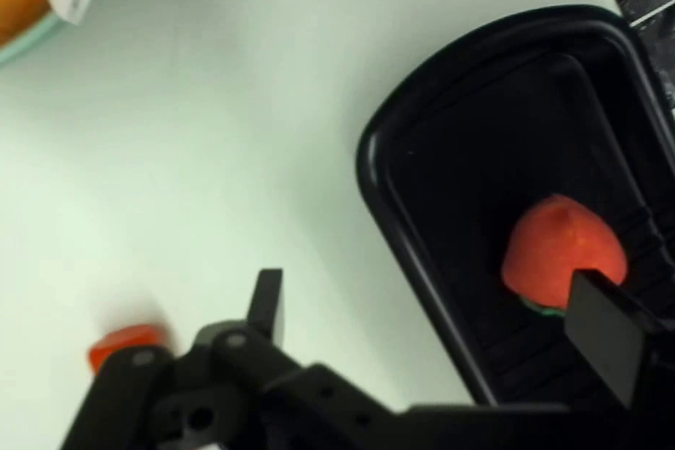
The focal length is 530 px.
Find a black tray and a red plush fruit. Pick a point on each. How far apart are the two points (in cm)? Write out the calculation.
Black tray: at (526, 118), depth ≈ 27.3 cm
Red plush fruit: at (562, 243), depth ≈ 25.1 cm
Offset in the image plane ≈ 6.4 cm
Depth offset = 27.3 - 25.1 = 2.2 cm
Distance = sqrt(offset in the image plane^2 + depth offset^2) = sqrt(6.4^2 + 2.2^2) = 6.8 cm
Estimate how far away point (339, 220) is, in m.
0.277
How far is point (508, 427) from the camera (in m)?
0.092
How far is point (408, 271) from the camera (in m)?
0.258
